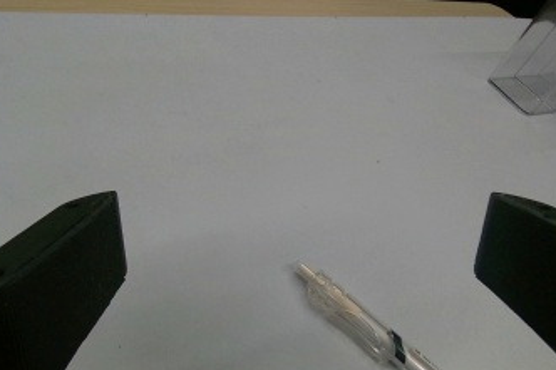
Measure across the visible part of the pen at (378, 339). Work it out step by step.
Physical size: about 1.4 cm
Endpoints: (369, 352), (388, 328)
Size in pixels = sqrt((388 - 369)^2 + (352 - 328)^2) = 31 px
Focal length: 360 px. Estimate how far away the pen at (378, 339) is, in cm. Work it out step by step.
Depth = focal length * physical size / size in pixels = 360 * 1.4 / 31 = 16.3 cm
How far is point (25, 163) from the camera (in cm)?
19.6
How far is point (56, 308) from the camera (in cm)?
6.4
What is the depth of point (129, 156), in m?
0.215
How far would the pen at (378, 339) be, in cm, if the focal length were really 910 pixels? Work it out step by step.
Depth = focal length * physical size / size in pixels = 910 * 1.4 / 31 = 41.1 cm
